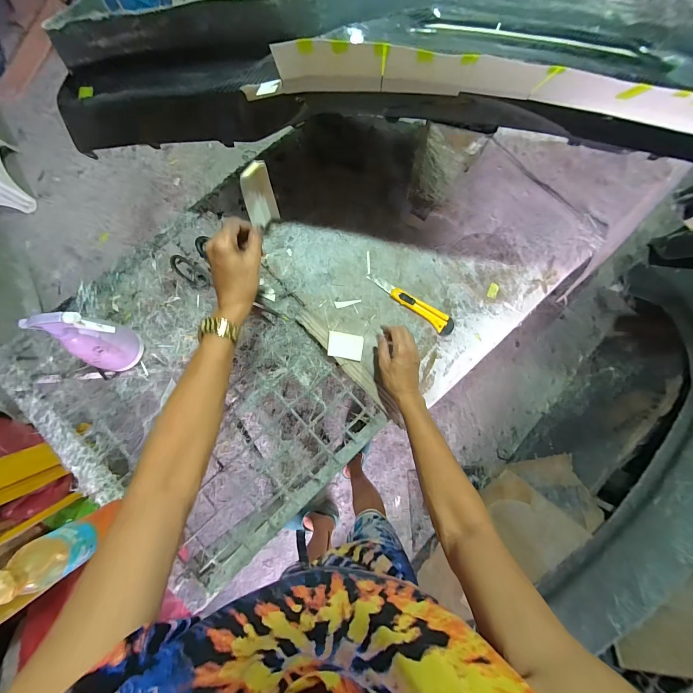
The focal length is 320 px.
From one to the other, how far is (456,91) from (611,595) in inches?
44.60

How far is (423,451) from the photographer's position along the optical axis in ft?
1.641

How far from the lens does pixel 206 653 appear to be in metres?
0.271

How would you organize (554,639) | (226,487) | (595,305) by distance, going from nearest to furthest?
(554,639), (226,487), (595,305)

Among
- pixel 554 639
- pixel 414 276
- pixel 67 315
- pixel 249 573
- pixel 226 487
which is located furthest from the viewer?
pixel 249 573

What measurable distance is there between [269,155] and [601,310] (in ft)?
4.766

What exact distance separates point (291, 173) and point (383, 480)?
3.764 feet

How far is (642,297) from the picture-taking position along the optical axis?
128.5cm

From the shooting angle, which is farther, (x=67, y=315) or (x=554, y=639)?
(x=67, y=315)

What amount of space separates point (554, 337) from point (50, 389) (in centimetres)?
163.5

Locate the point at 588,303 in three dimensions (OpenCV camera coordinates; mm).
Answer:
(1054, -186, 1418)

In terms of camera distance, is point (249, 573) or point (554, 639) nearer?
point (554, 639)

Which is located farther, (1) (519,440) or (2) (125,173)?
(2) (125,173)

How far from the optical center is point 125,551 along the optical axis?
266 mm

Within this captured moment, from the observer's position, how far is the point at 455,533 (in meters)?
0.417

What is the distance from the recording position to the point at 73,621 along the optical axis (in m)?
0.224

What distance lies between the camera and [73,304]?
631 millimetres

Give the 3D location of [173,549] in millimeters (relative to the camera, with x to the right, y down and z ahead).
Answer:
(-163, 191, 307)

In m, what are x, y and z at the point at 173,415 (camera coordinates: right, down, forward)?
(-0.199, 0.079, 0.374)

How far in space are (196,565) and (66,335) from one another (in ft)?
1.445

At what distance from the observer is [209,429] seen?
0.394 meters

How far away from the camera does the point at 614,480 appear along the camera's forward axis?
1.086 m

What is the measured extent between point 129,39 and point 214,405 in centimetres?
53.4
